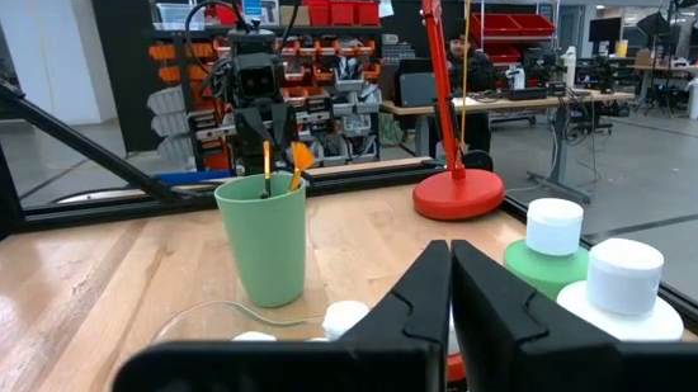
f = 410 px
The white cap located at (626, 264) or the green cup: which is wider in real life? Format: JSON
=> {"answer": "green cup"}
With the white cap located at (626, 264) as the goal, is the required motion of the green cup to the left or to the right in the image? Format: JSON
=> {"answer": "right"}
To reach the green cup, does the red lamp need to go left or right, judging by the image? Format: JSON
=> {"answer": "left"}
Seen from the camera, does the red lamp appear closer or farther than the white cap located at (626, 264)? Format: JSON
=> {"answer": "farther"}
